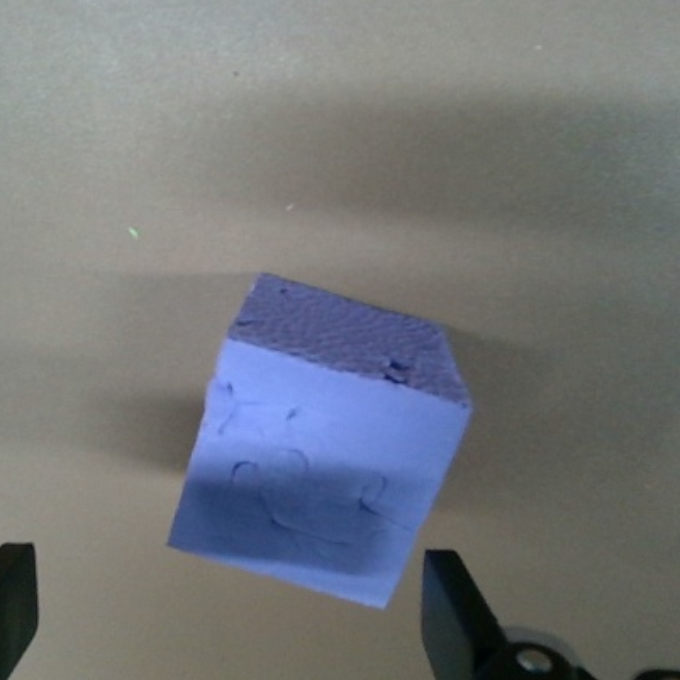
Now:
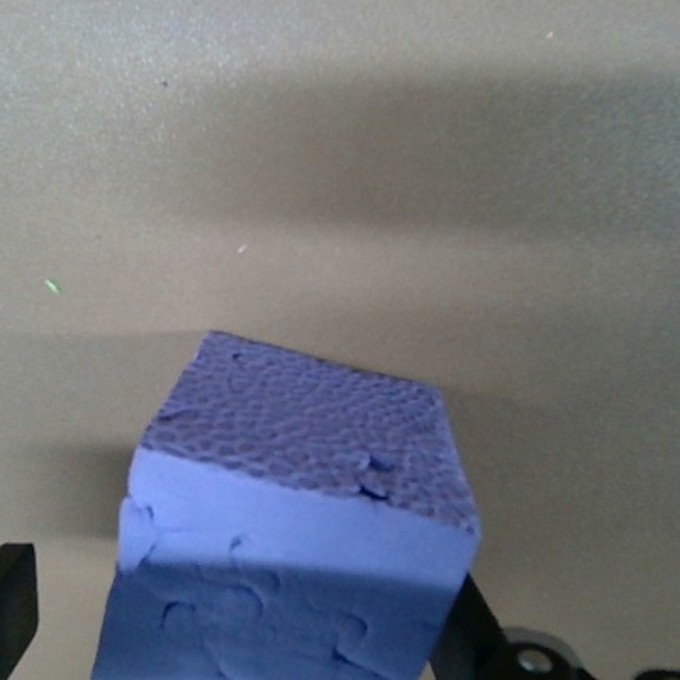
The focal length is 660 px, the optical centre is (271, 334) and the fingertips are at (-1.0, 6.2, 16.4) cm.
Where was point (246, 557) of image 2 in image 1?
[299, 426]
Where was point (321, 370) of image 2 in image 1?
[349, 305]
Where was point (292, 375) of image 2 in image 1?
[327, 306]
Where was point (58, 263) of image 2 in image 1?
[139, 215]
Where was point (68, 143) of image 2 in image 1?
[153, 117]
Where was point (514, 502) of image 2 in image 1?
[499, 420]
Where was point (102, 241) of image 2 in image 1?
[176, 198]
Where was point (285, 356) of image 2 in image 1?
[321, 294]
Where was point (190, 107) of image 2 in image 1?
[255, 92]
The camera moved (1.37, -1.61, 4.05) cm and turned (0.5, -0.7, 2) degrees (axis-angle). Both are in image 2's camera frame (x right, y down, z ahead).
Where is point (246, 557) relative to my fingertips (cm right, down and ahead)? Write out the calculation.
Match in image 1: (299, 426)
Lens distortion: small
With the camera's turn undone = (299, 426) rotated by (-0.5, 0.7, -2) degrees = (310, 431)
Shift in y = 431 - 557 = -126 px
Pixels from centre = 431 - 334 = 97 px
Depth = (focal length · move down - pixels from centre · move ahead) / shift = (660 · (-1.61) - 97 · 4.05) / (-126) = (-1062.6 - 392.85) / (-126) = -1455.45 / (-126) = 11.6 cm
Right of the camera = (x - centre x) · depth / focal length = (246 - 271) · 11.6 / 660 = -0.4 cm
Down from the camera = (y - centre y) · depth / focal length = (557 - 334) · 11.6 / 660 = 3.9 cm
Offset = (right, down, depth) - fingertips = (-0.4, 3.9, 11.6) - (-1.0, 6.2, 16.4) = (0.6, -2.3, -4.8) cm
If I closed now, would that point be between the fingertips? no
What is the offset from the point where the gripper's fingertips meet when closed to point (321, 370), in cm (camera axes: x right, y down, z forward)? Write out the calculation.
Match in image 1: (349, 305)
Lens distortion: small
With the camera's turn undone = (349, 305) rotated by (-0.5, 0.7, -2) degrees = (356, 308)
Shift in y = 308 - 370 = -62 px
Pixels from centre = 308 - 334 = -26 px
Depth = (focal length · move down - pixels from centre · move ahead) / shift = (660 · (-1.61) - (-26) · 4.05) / (-62) = (-1062.6 - (-105.3)) / (-62) = -957.3 / (-62) = 15.4 cm
Right of the camera = (x - centre x) · depth / focal length = (321 - 271) · 15.4 / 660 = 1.2 cm
Down from the camera = (y - centre y) · depth / focal length = (370 - 334) · 15.4 / 660 = 0.8 cm
Offset = (right, down, depth) - fingertips = (1.2, 0.8, 15.4) - (-1.0, 6.2, 16.4) = (2.2, -5.4, -1.0) cm
If I closed now, would that point be between the fingertips? no
